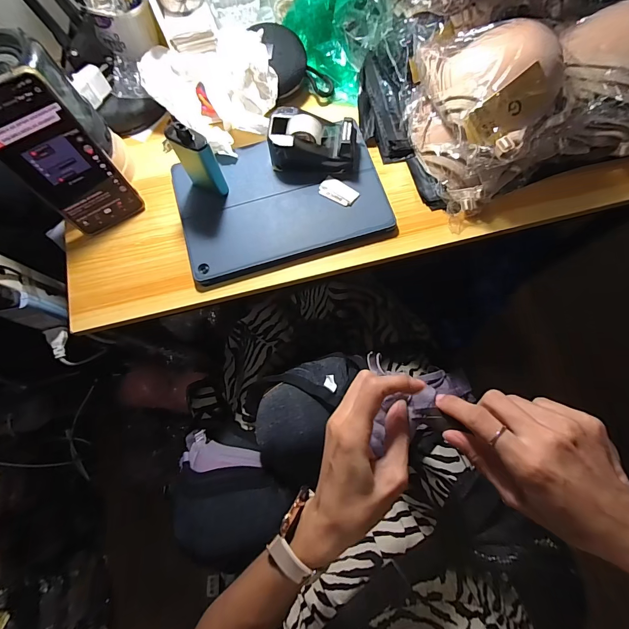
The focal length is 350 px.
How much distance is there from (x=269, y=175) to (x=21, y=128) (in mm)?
234

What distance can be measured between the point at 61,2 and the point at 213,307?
0.418m

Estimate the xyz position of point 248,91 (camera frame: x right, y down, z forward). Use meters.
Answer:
(-0.079, -0.267, 0.400)

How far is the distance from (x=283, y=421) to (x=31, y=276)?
1.091 ft

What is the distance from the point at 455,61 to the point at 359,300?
0.351 meters

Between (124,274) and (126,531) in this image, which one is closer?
(124,274)

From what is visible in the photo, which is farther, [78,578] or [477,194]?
[78,578]

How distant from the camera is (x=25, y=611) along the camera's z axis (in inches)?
26.58

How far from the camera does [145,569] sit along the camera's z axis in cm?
88.5

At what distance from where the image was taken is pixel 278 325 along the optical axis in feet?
1.911

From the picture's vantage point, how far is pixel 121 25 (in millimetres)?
391

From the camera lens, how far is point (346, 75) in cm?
44.6

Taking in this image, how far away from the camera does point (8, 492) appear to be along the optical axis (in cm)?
68.3

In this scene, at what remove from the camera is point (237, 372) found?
57.8 cm

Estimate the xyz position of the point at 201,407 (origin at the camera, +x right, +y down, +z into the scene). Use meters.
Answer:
(-0.185, 0.150, 0.575)

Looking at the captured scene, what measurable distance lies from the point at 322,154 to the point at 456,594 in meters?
0.474

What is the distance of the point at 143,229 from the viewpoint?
414mm

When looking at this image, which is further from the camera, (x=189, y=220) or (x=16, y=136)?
(x=189, y=220)

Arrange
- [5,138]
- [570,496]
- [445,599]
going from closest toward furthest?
[570,496] → [5,138] → [445,599]

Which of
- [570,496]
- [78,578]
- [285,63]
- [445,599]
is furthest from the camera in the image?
[78,578]

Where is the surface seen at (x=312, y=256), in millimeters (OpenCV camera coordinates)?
(-2, -70, 410)

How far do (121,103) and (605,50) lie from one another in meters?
0.541

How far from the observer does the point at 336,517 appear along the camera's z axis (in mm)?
246
